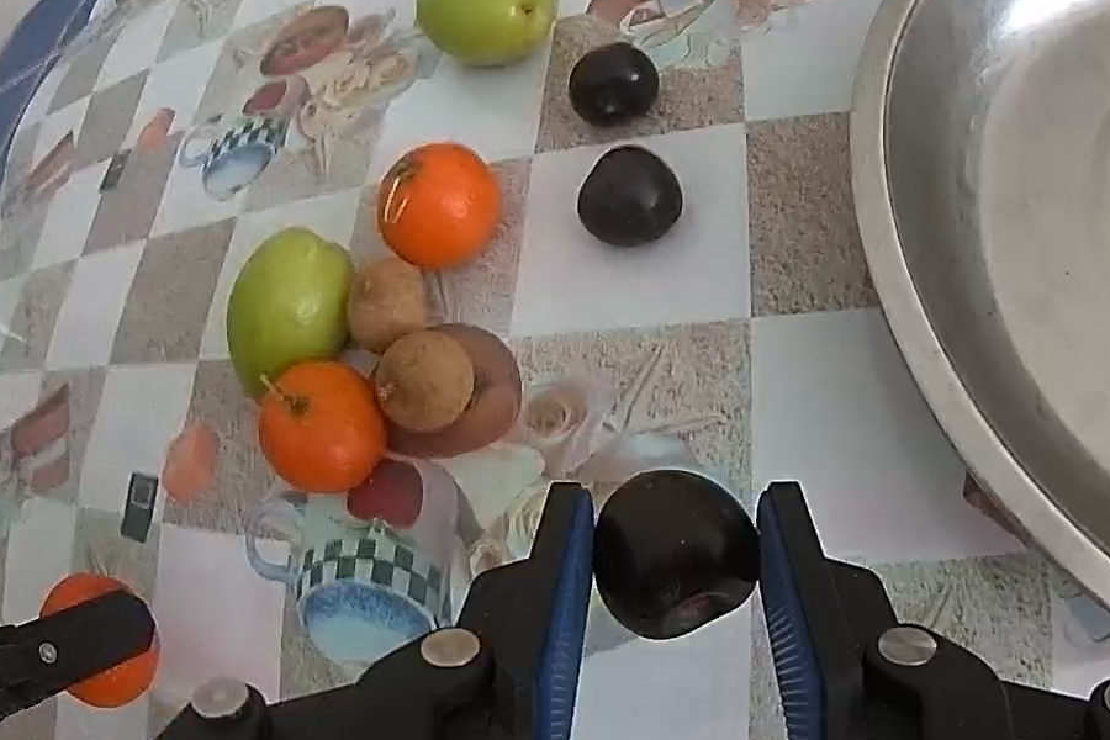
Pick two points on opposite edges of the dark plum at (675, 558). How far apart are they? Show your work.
True size ~ 2.6 cm
Opposite edges: (632, 478), (710, 622)
Size in the image = sqrt((710 - 632)**2 + (622 - 478)**2) = 164 px
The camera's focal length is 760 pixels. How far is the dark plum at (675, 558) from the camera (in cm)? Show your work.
Depth = focal length * true size / size in the image = 760 * 2.6 / 164 = 12.0 cm
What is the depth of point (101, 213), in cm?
30.4
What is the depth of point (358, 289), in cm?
19.8
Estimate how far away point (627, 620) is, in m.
0.12
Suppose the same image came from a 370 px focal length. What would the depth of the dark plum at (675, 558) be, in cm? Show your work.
Depth = focal length * true size / size in the image = 370 * 2.6 / 164 = 5.9 cm
